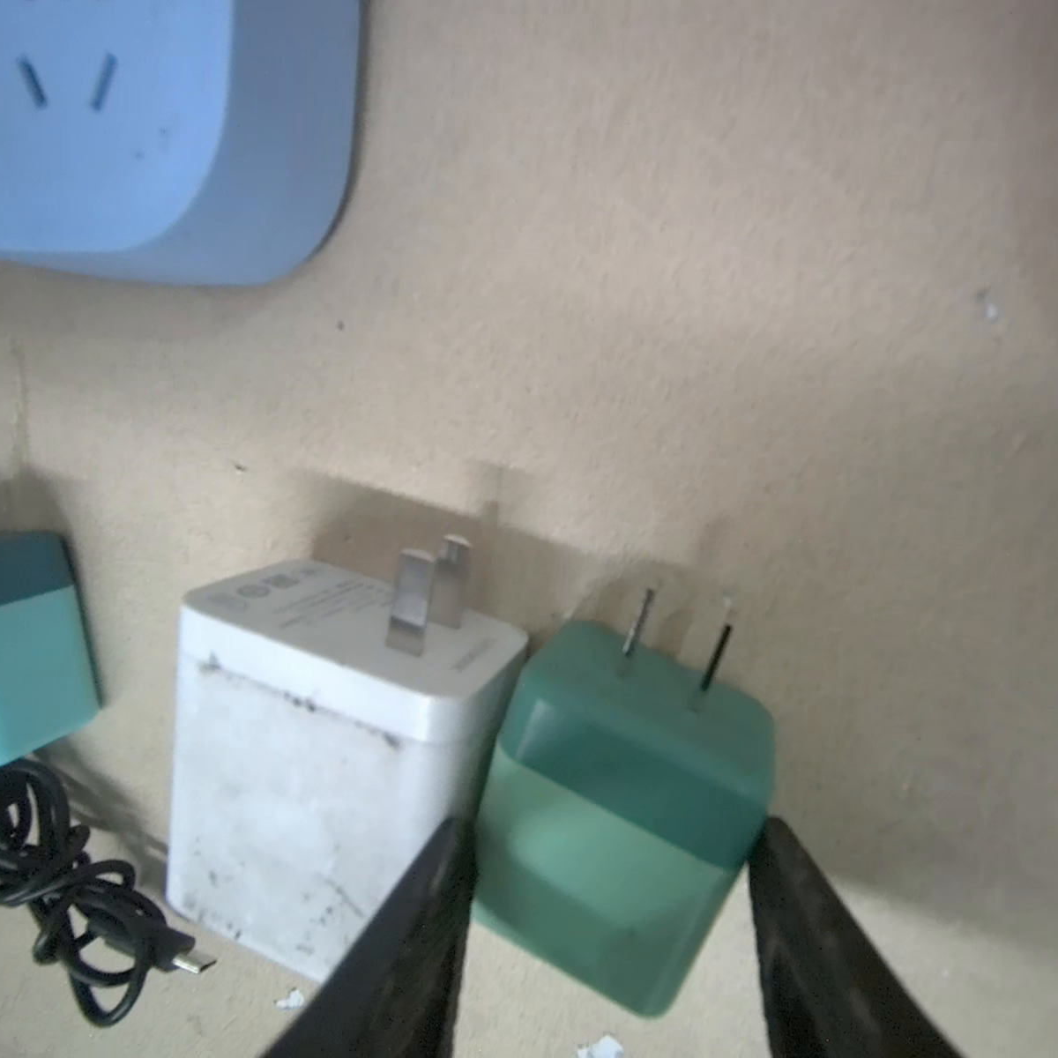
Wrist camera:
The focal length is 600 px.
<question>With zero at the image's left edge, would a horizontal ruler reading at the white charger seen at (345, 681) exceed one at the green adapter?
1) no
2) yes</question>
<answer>1) no</answer>
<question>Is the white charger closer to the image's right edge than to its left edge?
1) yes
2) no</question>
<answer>2) no</answer>
